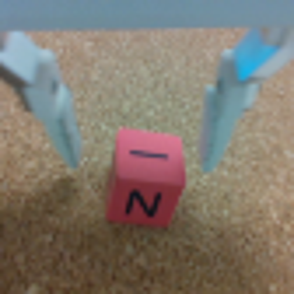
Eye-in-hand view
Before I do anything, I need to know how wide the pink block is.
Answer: 33 mm
